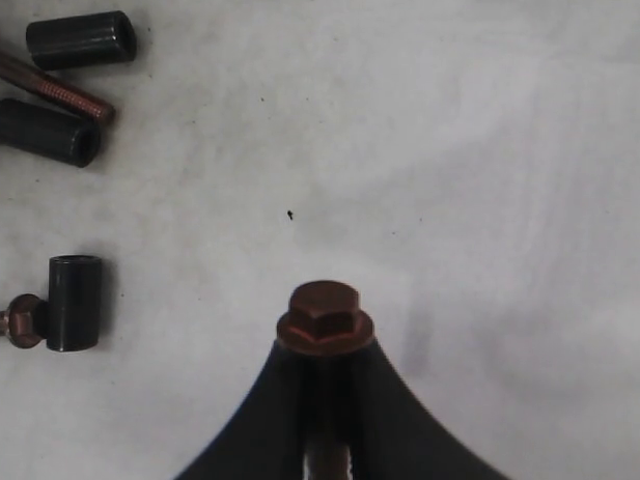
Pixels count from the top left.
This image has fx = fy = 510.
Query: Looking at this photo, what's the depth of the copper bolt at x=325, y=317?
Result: 98 millimeters
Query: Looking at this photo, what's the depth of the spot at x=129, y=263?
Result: 196 millimeters
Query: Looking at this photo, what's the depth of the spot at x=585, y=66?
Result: 178 millimeters
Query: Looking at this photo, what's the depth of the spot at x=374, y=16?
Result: 180 millimeters
